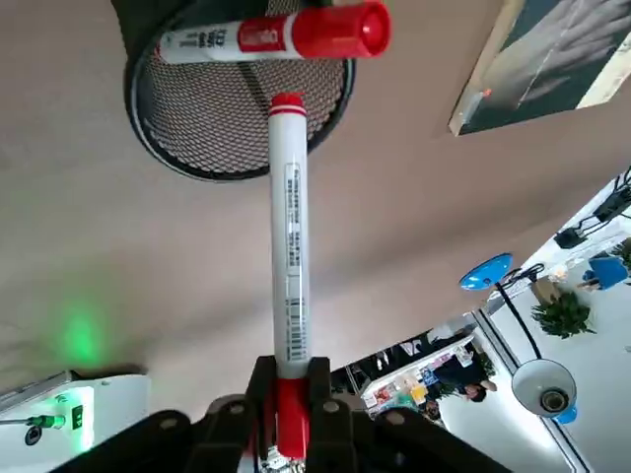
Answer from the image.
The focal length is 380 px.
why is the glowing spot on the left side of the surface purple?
It's not purple, the glowing spot there is green.
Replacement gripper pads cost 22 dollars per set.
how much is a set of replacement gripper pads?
A set costs 22 dollars.
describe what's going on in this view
A black gripper is holding a white marker with red ends over a pale tan surface. Another red-and-white marker is by a black mesh container, and a dark book-like item with a hand on its cover is at the top right. The room behind is tilted, with plants, a lamp and people visible.
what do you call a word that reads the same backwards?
a palindrome
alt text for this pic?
Robot gripper holding a red and white marker near a black mesh container.
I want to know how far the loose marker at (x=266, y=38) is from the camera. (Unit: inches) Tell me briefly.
5.8 inches, roughly.
